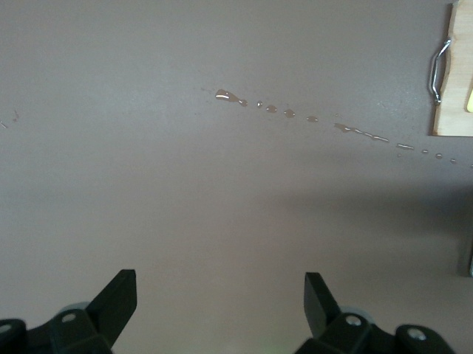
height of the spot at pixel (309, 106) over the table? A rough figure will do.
Its height is 0 cm.
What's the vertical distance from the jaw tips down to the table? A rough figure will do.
I'd estimate 44 cm.
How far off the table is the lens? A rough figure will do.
The camera is at 59 cm.
